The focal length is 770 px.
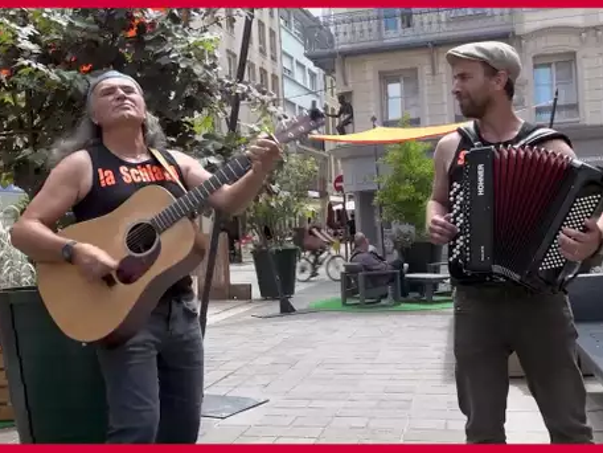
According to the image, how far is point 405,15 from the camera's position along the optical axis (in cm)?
2279

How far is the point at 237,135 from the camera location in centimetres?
443

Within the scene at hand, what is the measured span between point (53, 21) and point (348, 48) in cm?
1991

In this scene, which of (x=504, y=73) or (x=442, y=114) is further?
(x=442, y=114)

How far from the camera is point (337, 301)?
1200cm

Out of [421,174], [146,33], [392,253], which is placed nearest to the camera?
[146,33]

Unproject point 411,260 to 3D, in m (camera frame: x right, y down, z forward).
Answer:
(1.81, 0.55, 12.51)

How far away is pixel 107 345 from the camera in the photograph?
8.29 feet

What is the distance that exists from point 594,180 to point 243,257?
26.7 m

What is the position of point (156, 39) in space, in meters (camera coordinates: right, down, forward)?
(-0.78, -1.00, 4.13)

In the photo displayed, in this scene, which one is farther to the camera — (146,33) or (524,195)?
(146,33)

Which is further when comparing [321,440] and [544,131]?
[321,440]

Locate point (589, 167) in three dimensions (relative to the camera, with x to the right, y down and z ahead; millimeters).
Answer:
(886, -181, 2343)

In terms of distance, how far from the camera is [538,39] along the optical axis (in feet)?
71.7

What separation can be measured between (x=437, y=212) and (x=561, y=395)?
0.73 m

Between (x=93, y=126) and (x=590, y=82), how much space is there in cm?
2107

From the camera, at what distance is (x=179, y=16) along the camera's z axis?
426 cm

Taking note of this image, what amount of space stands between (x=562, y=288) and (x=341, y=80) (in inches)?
855

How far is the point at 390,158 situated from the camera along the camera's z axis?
1327 centimetres

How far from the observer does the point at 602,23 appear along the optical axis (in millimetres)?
21380

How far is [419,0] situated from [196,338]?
2.12 m

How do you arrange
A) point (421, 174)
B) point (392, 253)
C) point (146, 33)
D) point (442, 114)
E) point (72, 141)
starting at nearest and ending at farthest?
1. point (72, 141)
2. point (146, 33)
3. point (421, 174)
4. point (392, 253)
5. point (442, 114)

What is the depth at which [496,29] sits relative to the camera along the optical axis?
2224 cm
